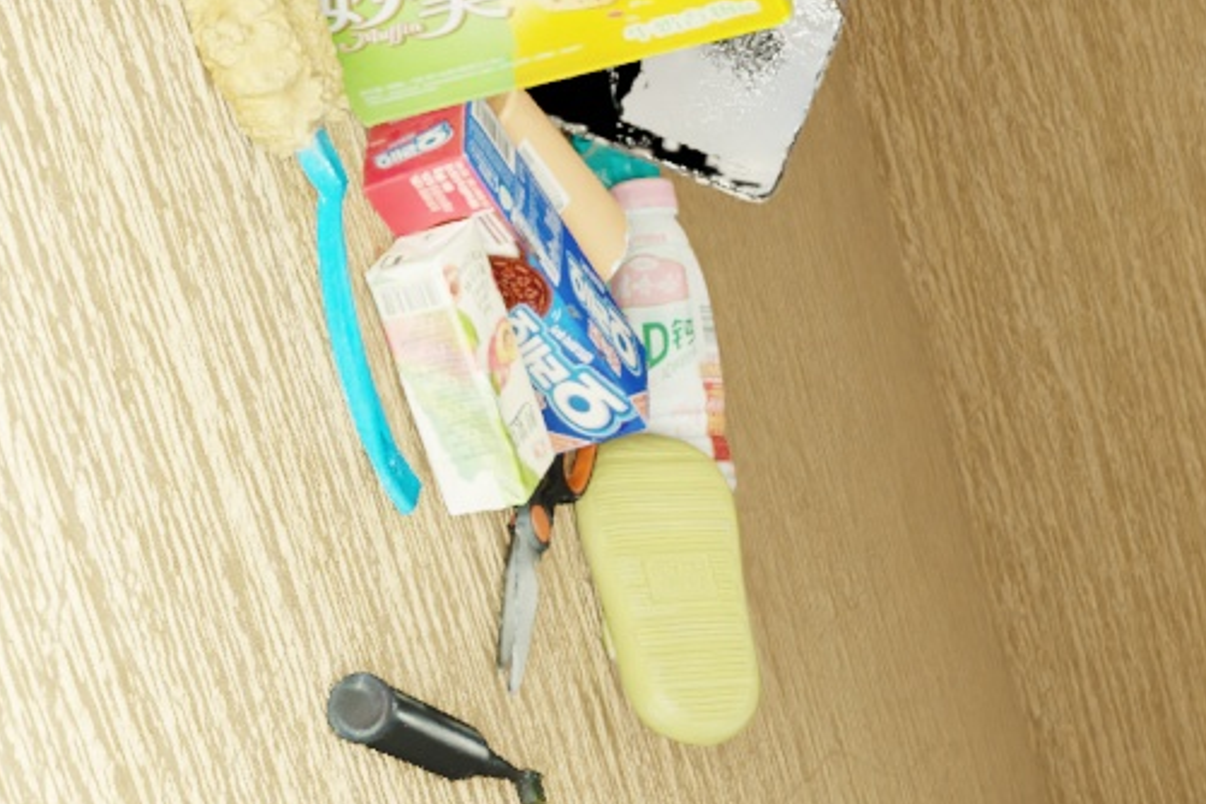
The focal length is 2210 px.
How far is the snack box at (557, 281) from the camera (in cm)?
106.2
